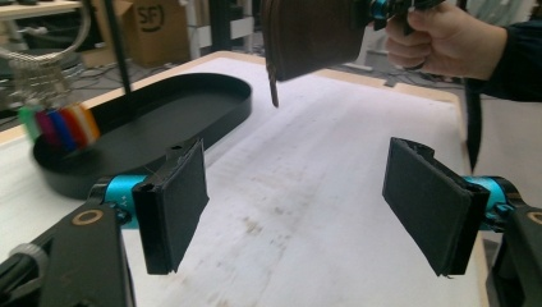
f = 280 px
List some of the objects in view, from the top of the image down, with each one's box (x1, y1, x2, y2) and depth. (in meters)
1. cardboard box: [115, 0, 190, 68]; 2.338 m
2. cardboard box: [81, 0, 116, 68]; 2.425 m
3. black oval tray: [33, 73, 252, 200]; 0.371 m

